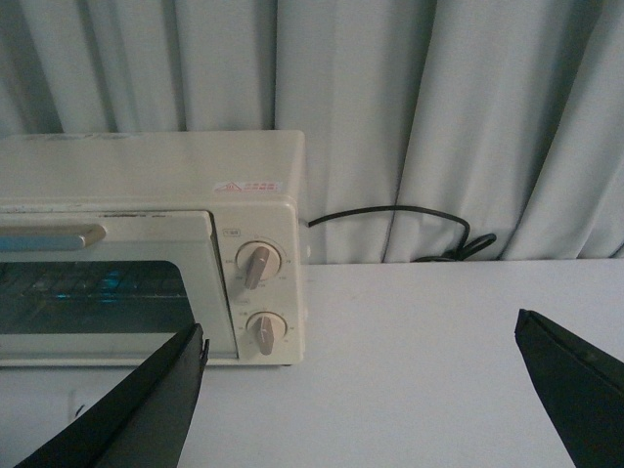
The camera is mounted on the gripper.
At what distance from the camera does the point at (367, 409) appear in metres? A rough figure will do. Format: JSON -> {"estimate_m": 0.36}
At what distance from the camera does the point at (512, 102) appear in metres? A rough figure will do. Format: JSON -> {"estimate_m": 0.44}
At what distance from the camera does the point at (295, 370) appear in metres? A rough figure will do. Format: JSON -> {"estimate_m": 0.40}
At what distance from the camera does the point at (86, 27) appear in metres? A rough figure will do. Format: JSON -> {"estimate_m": 0.41}
